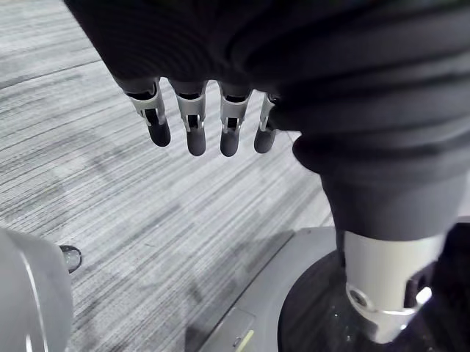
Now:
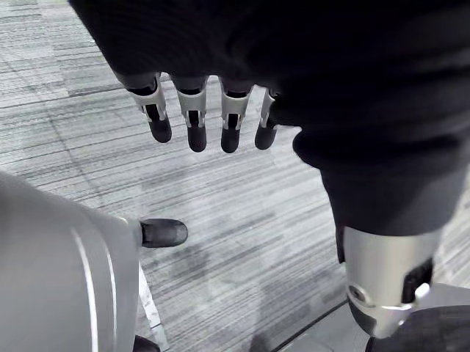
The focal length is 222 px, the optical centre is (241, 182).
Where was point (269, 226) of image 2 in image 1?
[178, 219]
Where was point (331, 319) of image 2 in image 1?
[257, 283]
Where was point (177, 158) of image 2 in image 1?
[43, 174]
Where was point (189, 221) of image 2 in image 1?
[81, 240]
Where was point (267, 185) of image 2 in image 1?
[166, 178]
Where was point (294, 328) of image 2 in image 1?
[225, 305]
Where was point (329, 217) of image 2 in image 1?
[235, 193]
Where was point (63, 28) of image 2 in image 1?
out of view
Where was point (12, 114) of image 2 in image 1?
out of view
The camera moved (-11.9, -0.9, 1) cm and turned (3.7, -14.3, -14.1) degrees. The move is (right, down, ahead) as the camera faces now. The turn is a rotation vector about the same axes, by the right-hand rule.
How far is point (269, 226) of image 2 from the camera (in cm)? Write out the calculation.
In image 1: (178, 219)
Lens distortion: small
Corrected for the turn = (178, 219) rotated by (-3.7, 14.3, 14.1) degrees = (226, 223)
Disparity in x = 226 − 269 = -43 px
Pixels from centre = 226 − 241 = -15 px
Depth = (focal length × move right − pixels from centre × move ahead) / disparity = (222 × (-11.9) − (-15) × 1) / (-43) = (-2641.8 − (-15)) / (-43) = -2626.8 / (-43) = 61.1 cm
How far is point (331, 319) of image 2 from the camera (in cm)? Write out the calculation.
In image 1: (257, 283)
Lens distortion: small
Corrected for the turn = (257, 283) rotated by (-3.7, 14.3, 14.1) degrees = (286, 313)
Disparity in x = 286 − 331 = -45 px
Pixels from centre = 286 − 241 = 45 px
Depth = (focal length × move right − pixels from centre × move ahead) / disparity = (222 × (-11.9) − 45 × 1) / (-45) = (-2641.8 − 45) / (-45) = -2686.8 / (-45) = 59.7 cm
